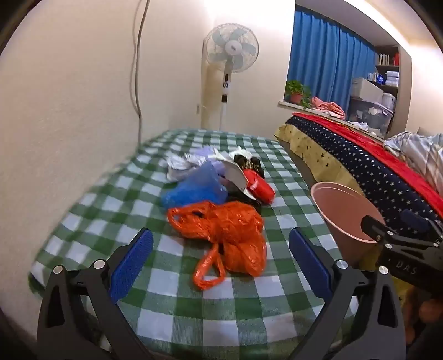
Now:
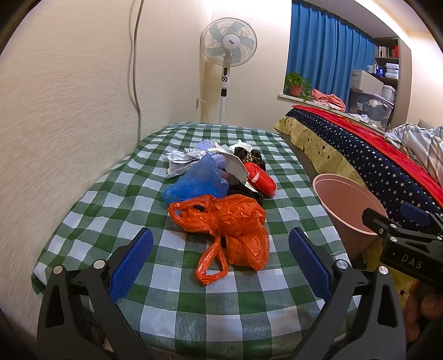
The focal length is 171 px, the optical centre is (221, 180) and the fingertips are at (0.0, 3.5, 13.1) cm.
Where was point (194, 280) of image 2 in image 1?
[191, 285]
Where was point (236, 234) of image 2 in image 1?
[234, 241]
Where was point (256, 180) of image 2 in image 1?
[255, 187]
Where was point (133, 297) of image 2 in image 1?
[131, 301]
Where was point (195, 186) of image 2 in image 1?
[194, 192]
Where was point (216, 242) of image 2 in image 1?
[214, 248]
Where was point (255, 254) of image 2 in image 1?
[252, 261]
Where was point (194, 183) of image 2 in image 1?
[193, 189]
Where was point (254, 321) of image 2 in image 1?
[250, 326]
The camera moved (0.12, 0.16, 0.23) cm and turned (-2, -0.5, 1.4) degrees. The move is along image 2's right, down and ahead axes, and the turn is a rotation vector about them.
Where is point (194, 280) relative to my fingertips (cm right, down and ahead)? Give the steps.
Same point in image 1: (191, 285)
Lens distortion: too large to triangulate
Depth: about 16.0 cm
Right of the camera: about -3.0 cm
Down from the camera: about 10.8 cm
From the fingertips = (right, down, depth) - fingertips = (-3.0, 10.8, 16.0) - (0.0, 3.5, 13.1) = (-3.0, 7.3, 2.9) cm
Between the fingers? no
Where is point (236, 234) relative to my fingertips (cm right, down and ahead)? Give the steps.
Same point in image 1: (234, 241)
Lens distortion: small
Without the rotation = (234, 241) rotated by (2, 0.5, -1.4) degrees = (237, 234)
Shift in x = 237 - 236 = 1 px, too small to triangulate
Depth: about 19.4 cm
Right of the camera: about 1.7 cm
Down from the camera: about 6.3 cm
From the fingertips = (right, down, depth) - fingertips = (1.7, 6.3, 19.4) - (0.0, 3.5, 13.1) = (1.7, 2.8, 6.3) cm
Between the fingers? no
